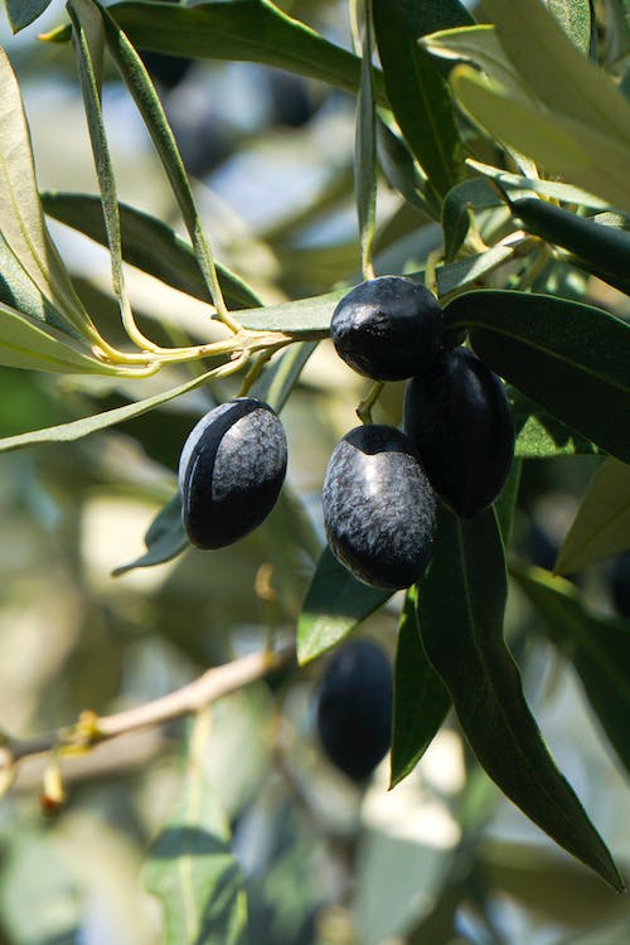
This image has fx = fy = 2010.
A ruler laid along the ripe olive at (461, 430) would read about 2.1 centimetres.
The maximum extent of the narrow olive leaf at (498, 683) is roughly 5.8 centimetres.
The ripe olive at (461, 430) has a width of 1.3 centimetres.
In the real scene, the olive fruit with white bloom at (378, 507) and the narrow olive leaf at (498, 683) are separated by 4.3 centimetres, point to point.
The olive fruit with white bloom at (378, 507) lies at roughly 24.9 centimetres from the camera.
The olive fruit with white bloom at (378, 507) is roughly 1.4 centimetres across.
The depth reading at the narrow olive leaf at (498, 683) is 27.9 centimetres.
